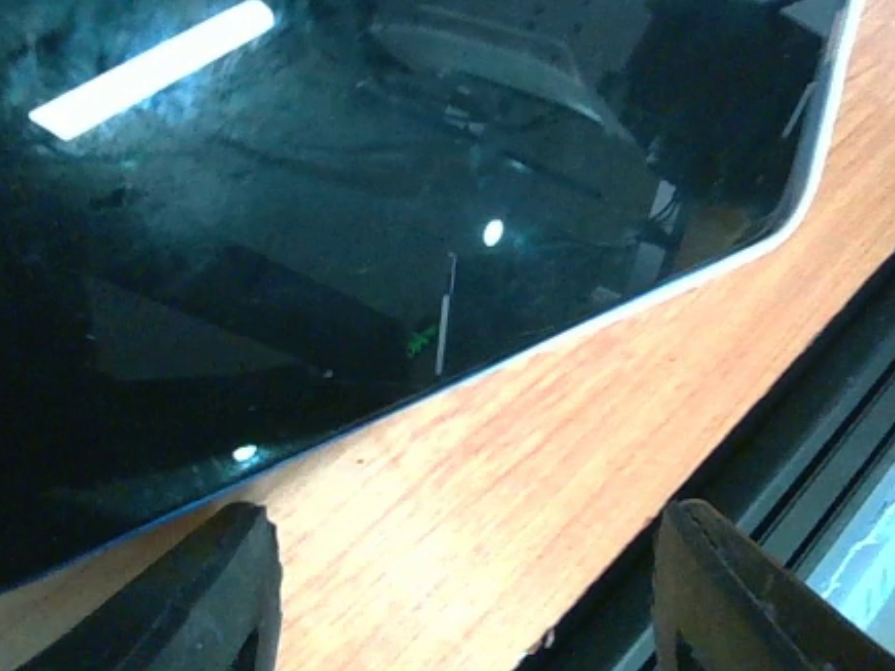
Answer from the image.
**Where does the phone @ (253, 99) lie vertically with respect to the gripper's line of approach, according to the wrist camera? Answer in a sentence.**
In the gripper frame, the vertical correction needed to align with the phone @ (253, 99) is 0.051m up.

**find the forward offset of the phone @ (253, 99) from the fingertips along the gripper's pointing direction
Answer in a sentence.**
The approach depth from the fingertips to the phone @ (253, 99) is about 0.010m.

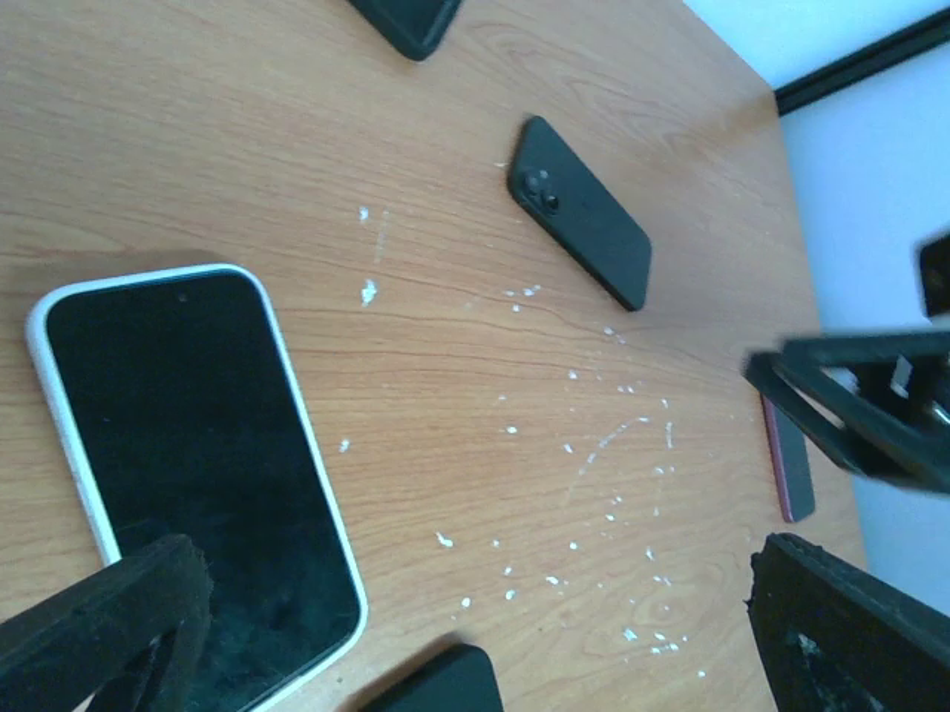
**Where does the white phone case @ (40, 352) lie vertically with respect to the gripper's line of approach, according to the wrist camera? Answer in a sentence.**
In the gripper frame, the vertical correction needed to align with the white phone case @ (40, 352) is 0.002m up.

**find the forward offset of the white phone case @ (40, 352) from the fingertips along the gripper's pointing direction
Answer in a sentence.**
The approach depth from the fingertips to the white phone case @ (40, 352) is about 0.081m.

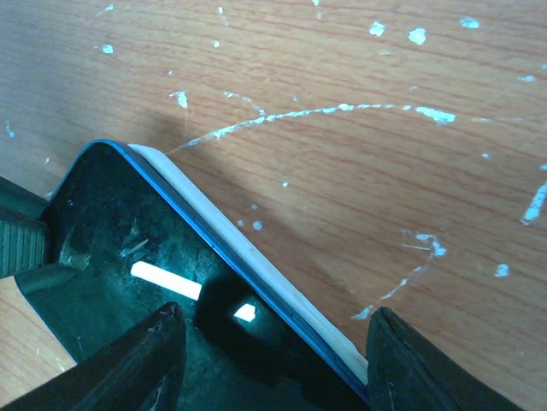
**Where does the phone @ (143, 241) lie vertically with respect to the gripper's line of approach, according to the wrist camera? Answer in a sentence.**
In the gripper frame, the vertical correction needed to align with the phone @ (143, 241) is 0.014m up.

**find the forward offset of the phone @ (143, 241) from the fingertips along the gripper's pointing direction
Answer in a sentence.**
The approach depth from the fingertips to the phone @ (143, 241) is about 0.018m.

